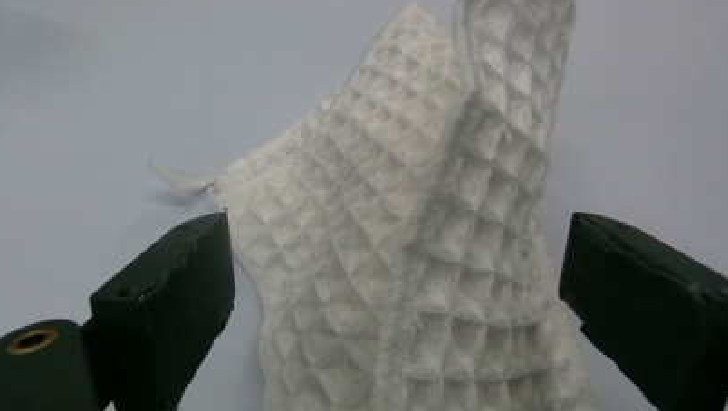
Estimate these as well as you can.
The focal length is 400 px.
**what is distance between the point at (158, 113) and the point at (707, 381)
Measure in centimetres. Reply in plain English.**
Taking depth into account, the point at (158, 113) and the point at (707, 381) are 23.5 centimetres apart.

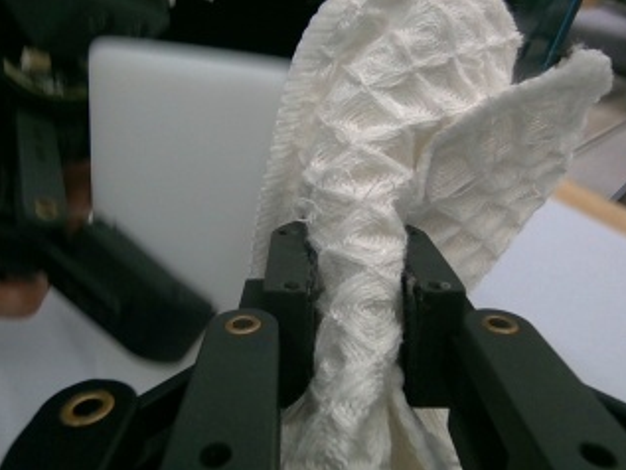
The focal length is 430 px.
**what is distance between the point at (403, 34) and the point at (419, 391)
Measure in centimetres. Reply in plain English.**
Taking depth into account, the point at (403, 34) and the point at (419, 391) are 8.1 centimetres apart.

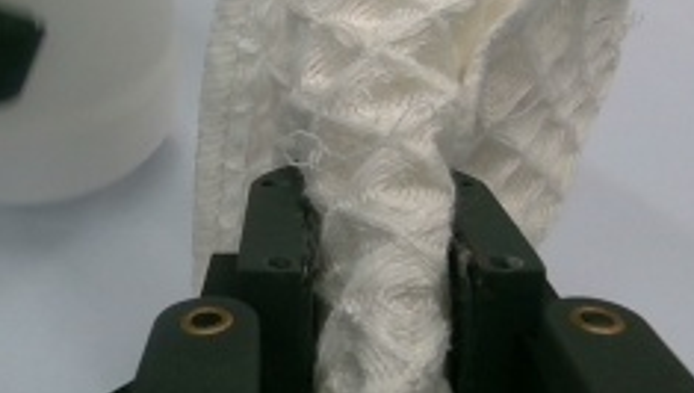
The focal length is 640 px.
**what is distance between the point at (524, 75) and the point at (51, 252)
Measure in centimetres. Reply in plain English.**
Taking depth into account, the point at (524, 75) and the point at (51, 252) are 15.3 centimetres apart.

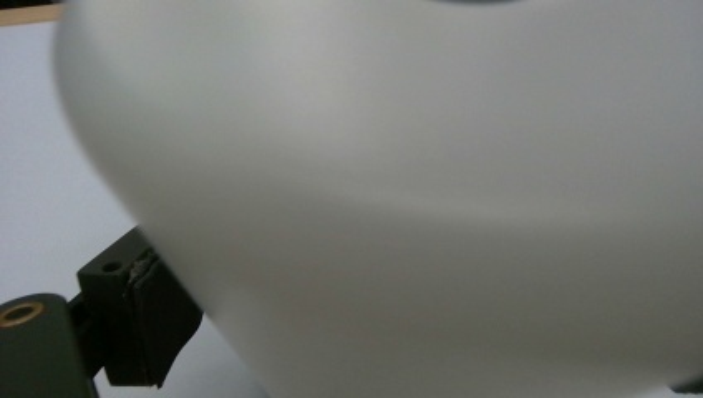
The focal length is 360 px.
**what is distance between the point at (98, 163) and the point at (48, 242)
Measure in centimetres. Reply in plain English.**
Taking depth into account, the point at (98, 163) and the point at (48, 242) are 4.8 centimetres apart.

